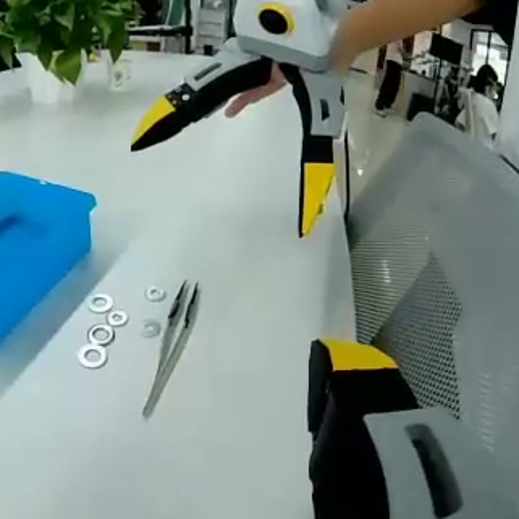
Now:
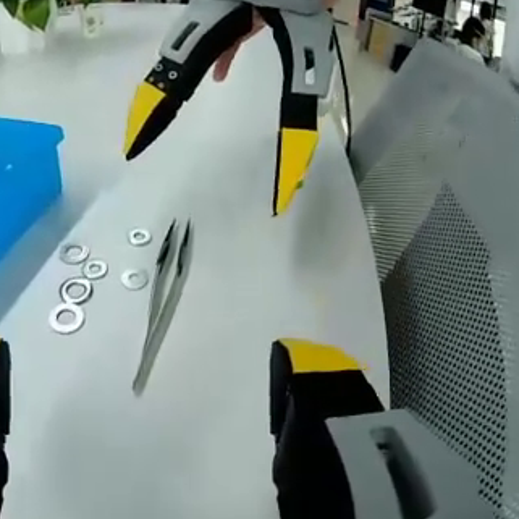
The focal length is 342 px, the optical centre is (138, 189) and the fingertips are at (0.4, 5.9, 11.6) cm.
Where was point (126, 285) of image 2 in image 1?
[142, 333]
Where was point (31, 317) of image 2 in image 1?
[63, 354]
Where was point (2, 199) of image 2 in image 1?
[39, 252]
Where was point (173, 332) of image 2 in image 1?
[178, 373]
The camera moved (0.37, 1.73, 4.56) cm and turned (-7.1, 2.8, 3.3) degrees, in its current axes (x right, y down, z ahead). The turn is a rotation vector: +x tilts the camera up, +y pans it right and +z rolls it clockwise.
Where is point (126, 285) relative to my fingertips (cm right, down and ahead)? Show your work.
Match in image 1: (142, 333)
Lens distortion: small
With the camera's turn undone = (142, 333) rotated by (7.1, -2.8, -3.3) degrees = (132, 285)
Disparity in x = 132 - 126 = 6 px, too small to triangulate
Depth ≈ 19.2 cm
Right of the camera = (x - centre x) · depth / focal length = (126 - 138) · 19.2 / 342 = -0.7 cm
Down from the camera = (y - centre y) · depth / focal length = (285 - 189) · 19.2 / 342 = 5.4 cm
From the fingertips = (right, down, depth) - fingertips = (-0.7, 5.4, 19.2) - (0.4, 5.9, 11.6) = (-1.1, -0.5, 7.6) cm
Between the fingers? no
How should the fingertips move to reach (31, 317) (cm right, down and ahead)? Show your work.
Match in image 1: (63, 354)
Lens distortion: large, but it mostly cancels out here
With the camera's turn undone = (63, 354) rotated by (7.1, -2.8, -3.3) degrees = (58, 310)
Disparity in x = 58 - 31 = 27 px
Pixels from centre = 58 - 138 = -80 px
Depth = (focal length · move right - pixels from centre · move ahead) / disparity = (342 · 0.37 - (-80) · 4.56) / 27 = (126.54 - (-364.8)) / 27 = 491.34 / 27 = 18.2 cm
Right of the camera ≈ -6.2 cm
Down from the camera ≈ 7.4 cm
From the fingertips = (right, down, depth) - fingertips = (-6.2, 7.4, 18.2) - (0.4, 5.9, 11.6) = (-6.6, 1.5, 6.6) cm
Between the fingers? no
